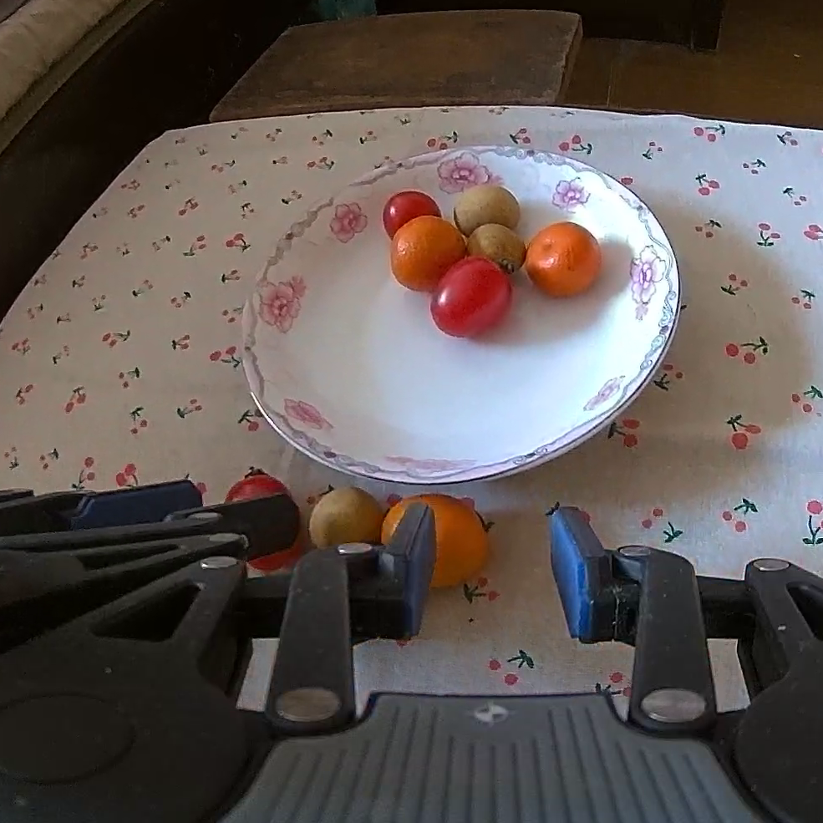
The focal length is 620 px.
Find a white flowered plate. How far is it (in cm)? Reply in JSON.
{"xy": [401, 398], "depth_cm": 25.7}
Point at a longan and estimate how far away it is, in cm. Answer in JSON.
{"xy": [344, 516], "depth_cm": 21.1}
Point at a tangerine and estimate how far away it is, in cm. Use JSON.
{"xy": [459, 535], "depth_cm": 20.0}
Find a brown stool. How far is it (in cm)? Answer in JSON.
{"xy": [401, 63], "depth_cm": 43.2}
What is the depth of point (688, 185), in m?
0.320
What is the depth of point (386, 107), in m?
0.403
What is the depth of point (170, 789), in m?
0.040
